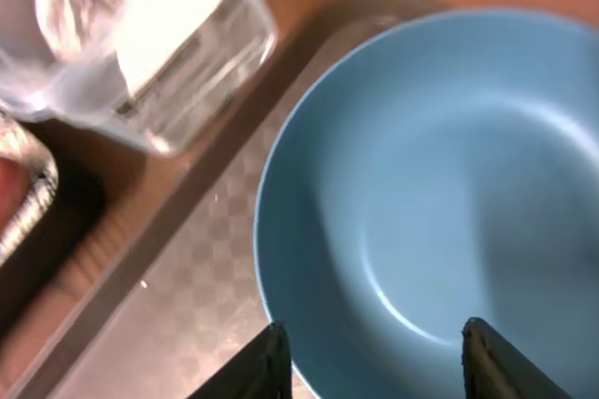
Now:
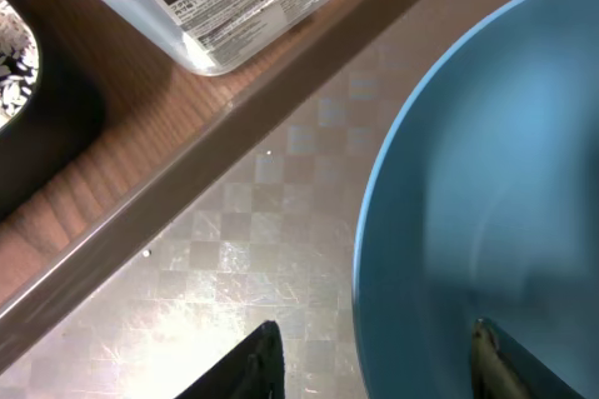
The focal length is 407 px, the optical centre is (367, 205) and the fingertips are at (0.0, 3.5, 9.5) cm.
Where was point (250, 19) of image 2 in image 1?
[185, 114]
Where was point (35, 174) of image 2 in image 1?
[63, 246]
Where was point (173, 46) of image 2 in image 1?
[141, 144]
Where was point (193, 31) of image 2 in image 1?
[148, 132]
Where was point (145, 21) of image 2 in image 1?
[118, 134]
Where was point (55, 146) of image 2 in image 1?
[74, 224]
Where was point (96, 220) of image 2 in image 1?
[108, 266]
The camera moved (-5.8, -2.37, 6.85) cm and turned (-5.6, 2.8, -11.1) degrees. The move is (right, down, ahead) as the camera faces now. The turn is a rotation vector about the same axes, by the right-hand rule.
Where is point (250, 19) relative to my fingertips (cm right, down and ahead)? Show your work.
Match in image 1: (185, 114)
Lens distortion: small
With the camera's turn undone = (185, 114) rotated by (5.6, -2.8, 11.1) degrees = (181, 31)
Parallax in x = 181 − 250 = -69 px
Pixels from centre = 181 − 367 = -186 px
Depth = (focal length × move right − pixels from centre × move ahead) ÷ parallax = (407 × (-5.8) − (-186) × 6.85) ÷ (-69) = (-2360.6 − (-1274.1)) ÷ (-69) = -1086.5 ÷ (-69) = 15.7 cm
Right of the camera = (x − centre x) × depth ÷ focal length = (250 − 367) × 15.7 ÷ 407 = -4.5 cm
Down from the camera = (y − centre y) × depth ÷ focal length = (19 − 205) × 15.7 ÷ 407 = -7.2 cm
From the fingertips = (right, down, depth) − fingertips = (-4.5, -7.2, 15.7) − (0.0, 3.5, 9.5) = (-4.5, -10.7, 6.2) cm
Between the fingers? no
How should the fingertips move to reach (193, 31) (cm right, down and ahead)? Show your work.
Match in image 1: (148, 132)
Lens distortion: small
With the camera's turn undone = (148, 132) rotated by (5.6, -2.8, 11.1) degrees = (138, 42)
Parallax in x = 138 − 193 = -55 px
Pixels from centre = 138 − 367 = -229 px
Depth = (focal length × move right − pixels from centre × move ahead) ÷ parallax = (407 × (-5.8) − (-229) × 6.85) ÷ (-55) = (-2360.6 − (-1568.65)) ÷ (-55) = -791.95 ÷ (-55) = 14.4 cm
Right of the camera = (x − centre x) × depth ÷ focal length = (193 − 367) × 14.4 ÷ 407 = -6.2 cm
Down from the camera = (y − centre y) × depth ÷ focal length = (31 − 205) × 14.4 ÷ 407 = -6.2 cm
From the fingertips = (right, down, depth) − fingertips = (-6.2, -6.2, 14.4) − (0.0, 3.5, 9.5) = (-6.2, -9.7, 4.9) cm
Between the fingers? no
